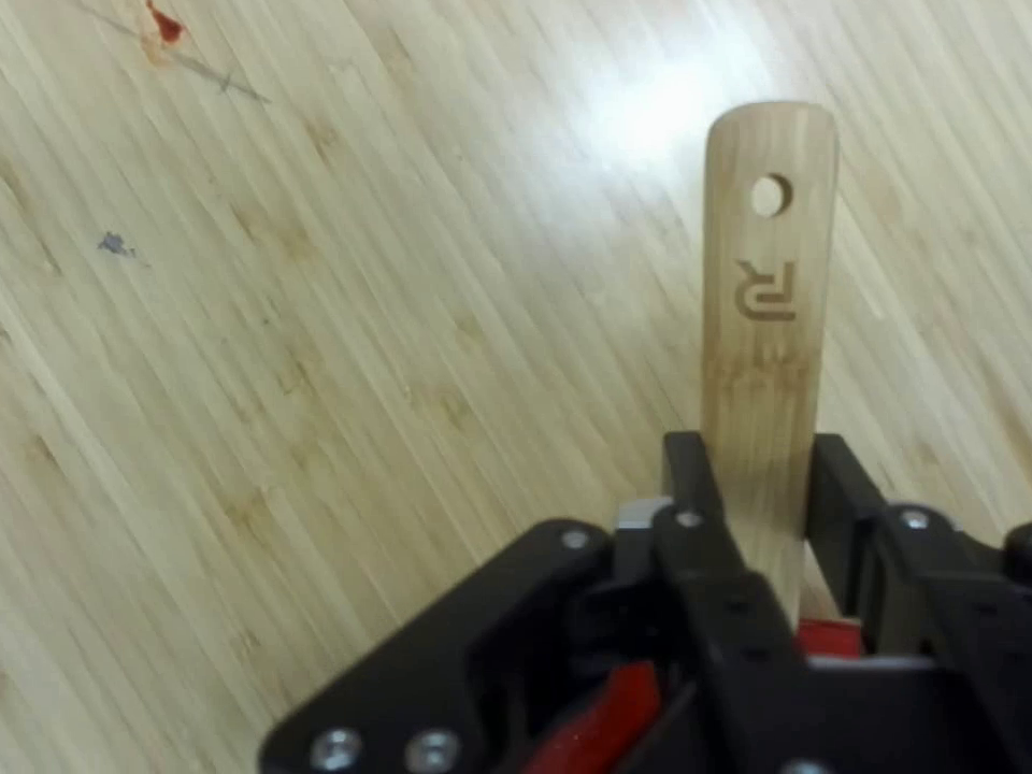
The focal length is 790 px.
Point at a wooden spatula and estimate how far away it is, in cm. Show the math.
Pixel: (774, 146)
Edge pixels: (703, 354), (821, 362)
Span in the image = √((821 − 703)² + (362 − 354)²) = 118 px
True span ≈ 2.3 cm
Distance from the camera = focal length × true span ÷ span in the image = 790 × 2.3 ÷ 118 = 15.4 cm
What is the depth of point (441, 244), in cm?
24.8
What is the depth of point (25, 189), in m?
0.245
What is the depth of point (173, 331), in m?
0.247
